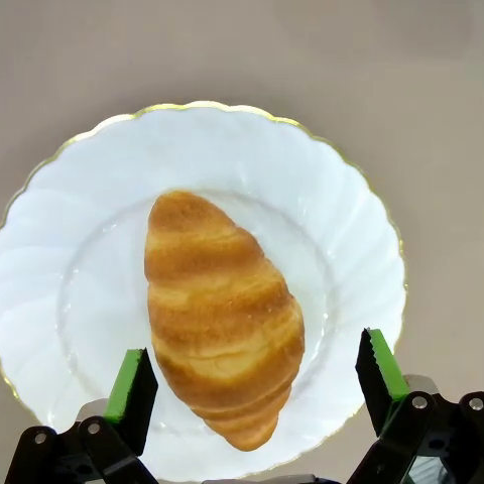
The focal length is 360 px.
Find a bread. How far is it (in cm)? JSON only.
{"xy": [222, 308], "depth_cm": 13.9}
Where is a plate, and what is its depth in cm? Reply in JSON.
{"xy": [66, 279], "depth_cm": 15.4}
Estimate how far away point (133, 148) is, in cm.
13.6
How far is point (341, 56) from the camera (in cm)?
14.6
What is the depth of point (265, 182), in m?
0.150
